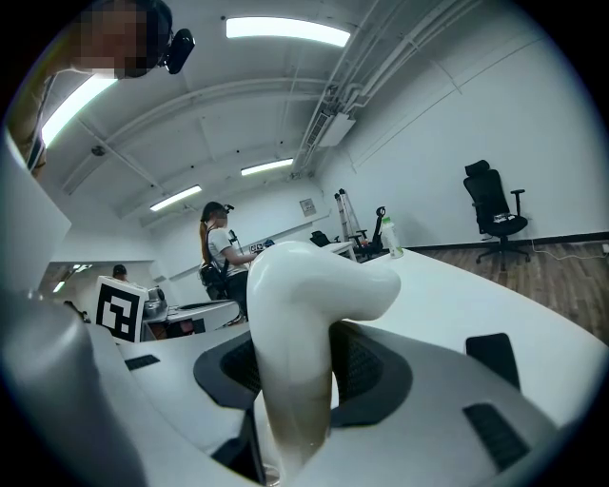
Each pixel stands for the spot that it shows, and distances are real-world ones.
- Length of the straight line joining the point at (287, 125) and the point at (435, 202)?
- 317 centimeters.
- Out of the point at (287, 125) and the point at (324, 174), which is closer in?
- The point at (287, 125).
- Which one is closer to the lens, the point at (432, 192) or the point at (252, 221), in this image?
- The point at (432, 192).
